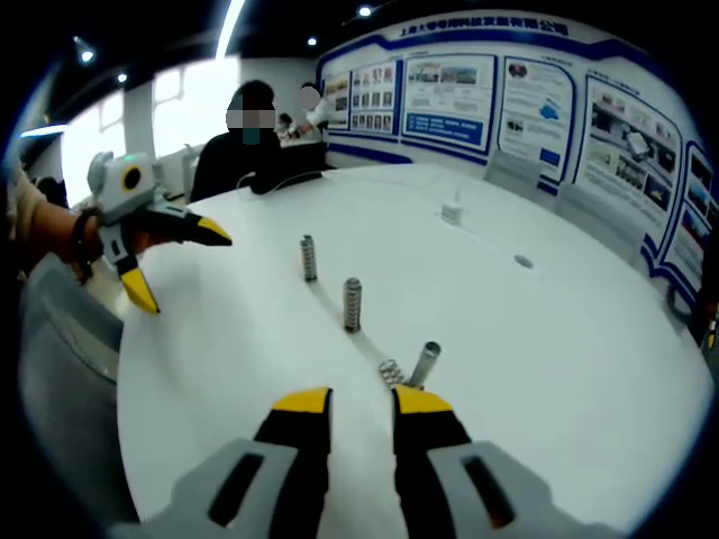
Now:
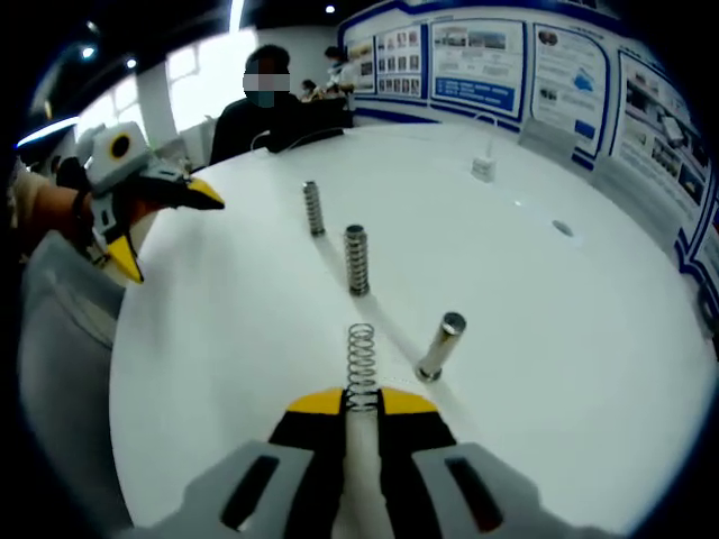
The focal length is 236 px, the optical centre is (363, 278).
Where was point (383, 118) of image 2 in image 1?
[355, 154]
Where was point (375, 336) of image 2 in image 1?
[369, 365]
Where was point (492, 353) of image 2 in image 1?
[463, 372]
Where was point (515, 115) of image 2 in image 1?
[482, 148]
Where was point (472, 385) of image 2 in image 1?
[449, 397]
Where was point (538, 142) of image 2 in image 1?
[505, 174]
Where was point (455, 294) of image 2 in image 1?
[430, 328]
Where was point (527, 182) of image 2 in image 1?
[492, 221]
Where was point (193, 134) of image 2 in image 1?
[173, 162]
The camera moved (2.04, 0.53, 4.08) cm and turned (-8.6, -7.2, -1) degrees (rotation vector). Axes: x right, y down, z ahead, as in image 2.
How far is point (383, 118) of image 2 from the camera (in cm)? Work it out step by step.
In image 1: (355, 154)
Lens distortion: too large to triangulate
Depth by eye: about 301.2 cm
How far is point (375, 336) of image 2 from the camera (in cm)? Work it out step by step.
In image 1: (369, 365)
Lens distortion: small
With the camera's turn undone = (369, 365) rotated by (8.6, 7.2, 1) degrees = (397, 328)
Parallax in x = 397 - 375 = 22 px
Pixels from centre = 397 - 363 = 34 px
Depth = (focal length * move right - pixels from centre * move ahead) / parallax = (236 * 2.04 - 34 * 4.08) / 22 = (481.44 - 138.72) / 22 = 342.72 / 22 = 15.6 cm
